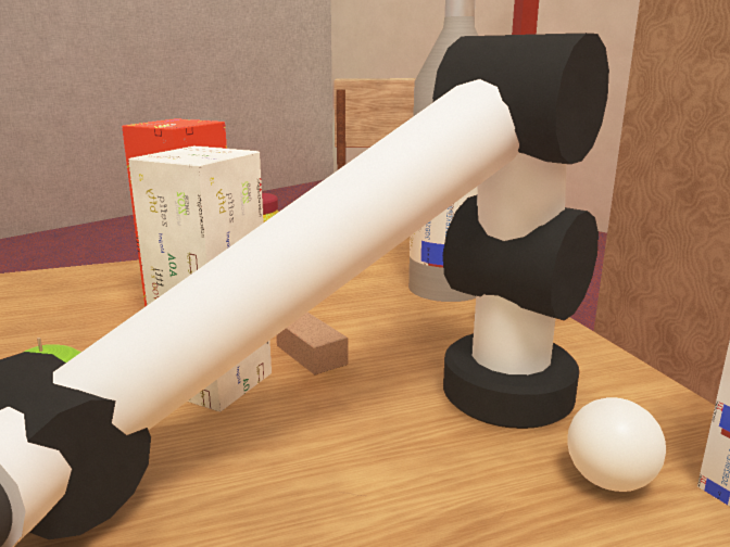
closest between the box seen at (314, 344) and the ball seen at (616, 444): ball
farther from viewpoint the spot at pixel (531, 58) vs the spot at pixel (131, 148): spot at pixel (131, 148)
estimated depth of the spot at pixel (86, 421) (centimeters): 32.1
